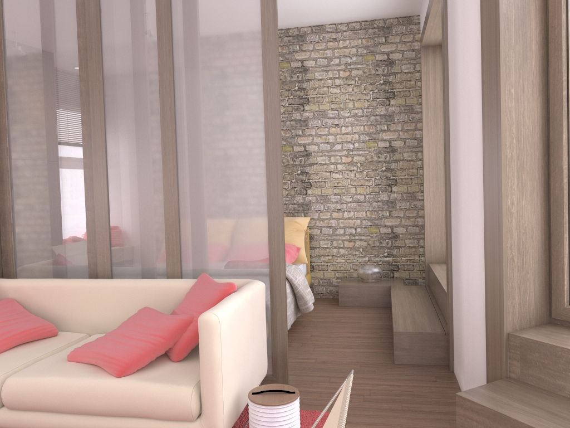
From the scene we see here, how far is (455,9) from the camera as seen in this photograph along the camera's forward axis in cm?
297

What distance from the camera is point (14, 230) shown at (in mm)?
3606

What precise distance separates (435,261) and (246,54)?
320 centimetres

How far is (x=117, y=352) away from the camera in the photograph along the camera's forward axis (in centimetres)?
235

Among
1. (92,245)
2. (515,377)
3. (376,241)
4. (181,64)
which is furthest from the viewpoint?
(376,241)

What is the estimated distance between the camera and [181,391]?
2159 mm

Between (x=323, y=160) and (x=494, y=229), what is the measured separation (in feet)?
11.0

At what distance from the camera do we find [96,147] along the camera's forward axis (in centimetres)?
339

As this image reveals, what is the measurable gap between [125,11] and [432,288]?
3.65 metres

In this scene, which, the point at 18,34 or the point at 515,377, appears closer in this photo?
the point at 515,377

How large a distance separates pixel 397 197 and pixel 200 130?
316 centimetres

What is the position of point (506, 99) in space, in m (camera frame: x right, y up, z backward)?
(1.17, 0.60, -2.60)

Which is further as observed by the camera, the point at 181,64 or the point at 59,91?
the point at 59,91

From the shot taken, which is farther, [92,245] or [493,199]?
[92,245]

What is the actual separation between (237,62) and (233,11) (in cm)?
31

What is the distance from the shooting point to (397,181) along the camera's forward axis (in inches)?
225

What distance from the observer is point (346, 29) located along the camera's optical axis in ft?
18.9

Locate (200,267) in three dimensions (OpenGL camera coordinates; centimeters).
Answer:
(-56, -35, -324)

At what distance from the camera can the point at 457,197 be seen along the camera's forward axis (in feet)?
9.96

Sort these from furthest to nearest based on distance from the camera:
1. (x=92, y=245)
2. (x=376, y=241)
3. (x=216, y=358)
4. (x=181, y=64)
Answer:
(x=376, y=241), (x=92, y=245), (x=181, y=64), (x=216, y=358)

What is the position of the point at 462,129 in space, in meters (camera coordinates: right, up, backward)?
(1.02, 0.49, -2.84)

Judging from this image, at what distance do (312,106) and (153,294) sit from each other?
3.54 meters

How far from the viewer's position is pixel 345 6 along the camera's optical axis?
526 centimetres
